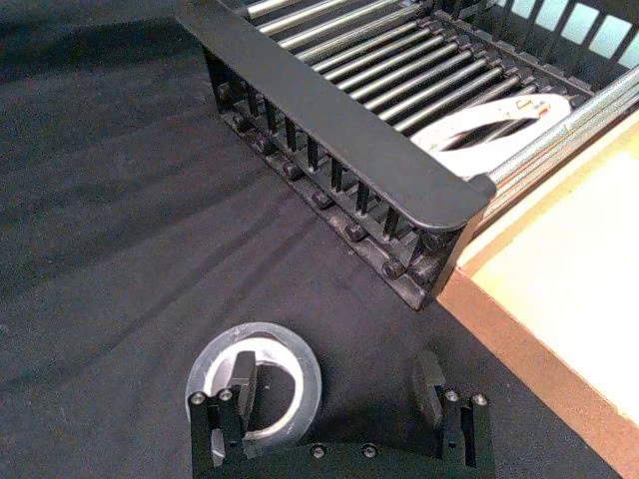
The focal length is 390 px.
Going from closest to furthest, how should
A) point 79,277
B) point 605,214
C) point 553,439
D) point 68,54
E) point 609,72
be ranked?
point 553,439 < point 79,277 < point 605,214 < point 609,72 < point 68,54

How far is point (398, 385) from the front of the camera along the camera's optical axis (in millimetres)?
195

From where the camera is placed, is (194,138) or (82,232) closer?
(82,232)

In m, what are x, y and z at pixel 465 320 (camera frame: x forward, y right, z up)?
(0.209, 0.077, -0.040)

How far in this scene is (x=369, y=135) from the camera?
0.169 meters

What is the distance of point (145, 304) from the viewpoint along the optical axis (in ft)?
0.726

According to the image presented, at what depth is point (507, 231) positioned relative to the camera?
0.686 ft

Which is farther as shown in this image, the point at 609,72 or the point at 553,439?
the point at 609,72

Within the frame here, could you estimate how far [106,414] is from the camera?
18.9 centimetres

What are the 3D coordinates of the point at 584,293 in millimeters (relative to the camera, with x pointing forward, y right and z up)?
(221, 149, -27)

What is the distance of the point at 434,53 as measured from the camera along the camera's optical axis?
1.109 ft

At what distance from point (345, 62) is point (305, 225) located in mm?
175

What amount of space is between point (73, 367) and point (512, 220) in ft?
0.787

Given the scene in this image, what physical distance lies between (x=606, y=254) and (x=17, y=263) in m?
0.358

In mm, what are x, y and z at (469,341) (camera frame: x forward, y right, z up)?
(207, 78, -51)

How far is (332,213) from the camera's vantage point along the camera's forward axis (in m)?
0.250

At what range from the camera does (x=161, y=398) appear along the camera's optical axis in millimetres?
193

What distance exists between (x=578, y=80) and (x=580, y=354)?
0.218m

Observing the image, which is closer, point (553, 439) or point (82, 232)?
point (553, 439)

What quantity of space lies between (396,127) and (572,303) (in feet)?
0.529

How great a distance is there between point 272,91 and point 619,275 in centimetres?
22.1

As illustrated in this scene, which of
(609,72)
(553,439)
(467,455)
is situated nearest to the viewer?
(467,455)

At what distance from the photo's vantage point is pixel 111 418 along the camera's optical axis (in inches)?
7.39
